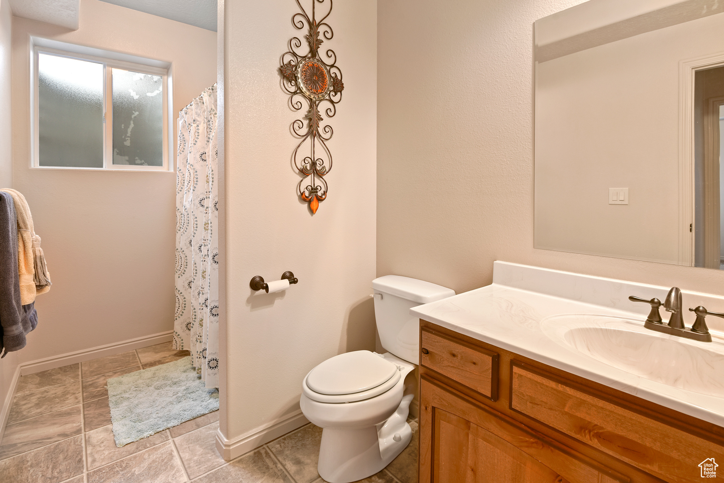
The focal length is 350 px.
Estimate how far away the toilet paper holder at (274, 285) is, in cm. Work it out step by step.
Edge pixels: (249, 286), (297, 279)
Physical size ≈ 22.9 cm
Apparent size = √((297 - 249)² + (286 - 279)²) = 49 px
Distance from the camera = focal length × physical size / apparent size = 350 × 22.9 / 49 = 163.6 cm
